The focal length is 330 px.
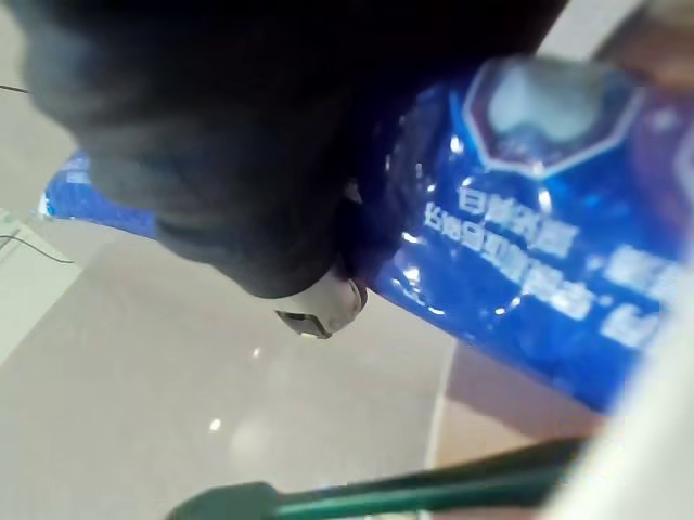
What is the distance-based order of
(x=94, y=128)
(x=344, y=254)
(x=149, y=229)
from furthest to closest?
(x=149, y=229) > (x=344, y=254) > (x=94, y=128)

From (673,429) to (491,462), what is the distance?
1.35 inches

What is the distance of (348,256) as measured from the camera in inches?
3.74

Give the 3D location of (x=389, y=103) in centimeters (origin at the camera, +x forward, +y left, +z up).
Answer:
(6.9, -1.1, 3.6)

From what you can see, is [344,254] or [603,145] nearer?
[603,145]

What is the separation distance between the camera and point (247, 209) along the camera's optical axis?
0.217 ft

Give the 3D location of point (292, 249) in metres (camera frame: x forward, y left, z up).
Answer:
(0.081, 0.011, 0.006)

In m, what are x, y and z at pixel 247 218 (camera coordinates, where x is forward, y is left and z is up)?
(0.069, 0.019, 0.011)

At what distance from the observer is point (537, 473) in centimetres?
6.1

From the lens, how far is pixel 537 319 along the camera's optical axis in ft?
0.22

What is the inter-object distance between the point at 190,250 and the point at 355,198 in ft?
0.14

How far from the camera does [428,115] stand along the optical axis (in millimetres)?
66

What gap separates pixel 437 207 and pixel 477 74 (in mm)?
25

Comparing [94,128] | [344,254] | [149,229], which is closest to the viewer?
[94,128]

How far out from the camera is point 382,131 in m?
0.07

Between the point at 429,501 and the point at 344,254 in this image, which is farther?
the point at 344,254

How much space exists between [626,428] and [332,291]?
74 mm

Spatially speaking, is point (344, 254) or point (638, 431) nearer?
point (638, 431)

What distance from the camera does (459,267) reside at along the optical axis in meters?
0.07

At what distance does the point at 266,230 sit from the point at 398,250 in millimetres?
33

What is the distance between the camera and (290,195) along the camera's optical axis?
69 millimetres

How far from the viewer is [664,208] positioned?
0.05 metres
